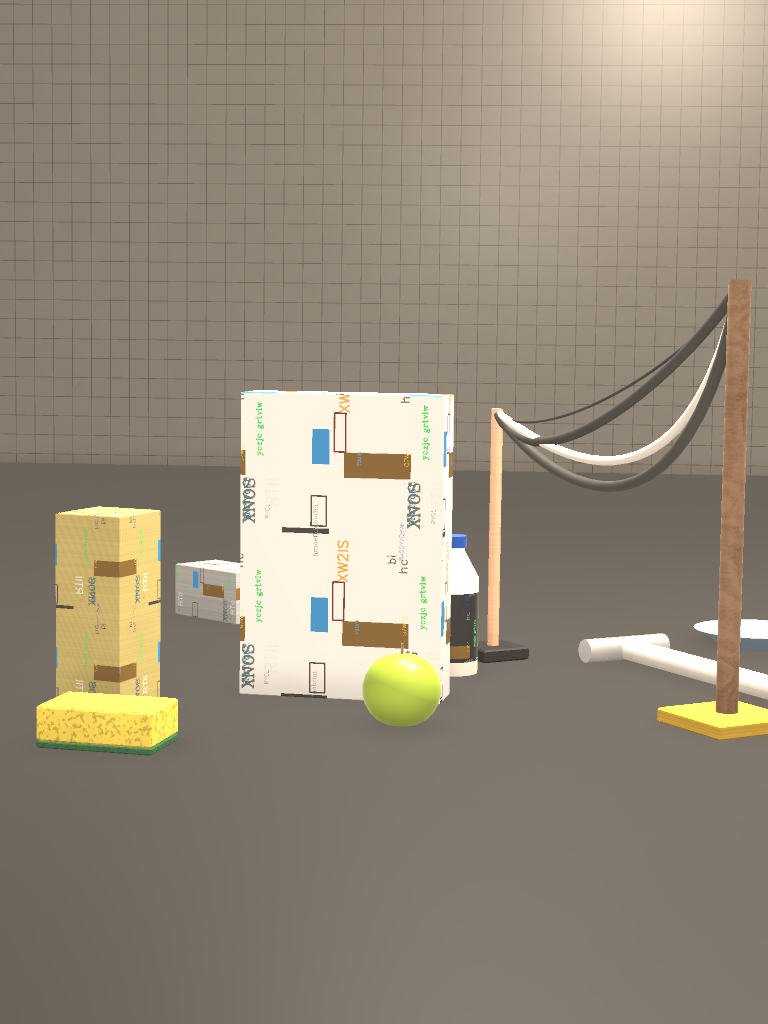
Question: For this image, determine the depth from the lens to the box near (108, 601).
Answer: 1.77 m

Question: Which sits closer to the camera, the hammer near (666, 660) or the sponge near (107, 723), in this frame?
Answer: the sponge

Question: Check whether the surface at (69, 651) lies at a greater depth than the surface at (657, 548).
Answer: no

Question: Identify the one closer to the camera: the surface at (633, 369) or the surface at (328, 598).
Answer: the surface at (328, 598)

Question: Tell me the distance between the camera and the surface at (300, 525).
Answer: 1.95 m

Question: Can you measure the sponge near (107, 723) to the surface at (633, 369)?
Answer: 3.43 m

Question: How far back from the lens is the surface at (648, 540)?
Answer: 3.44 m

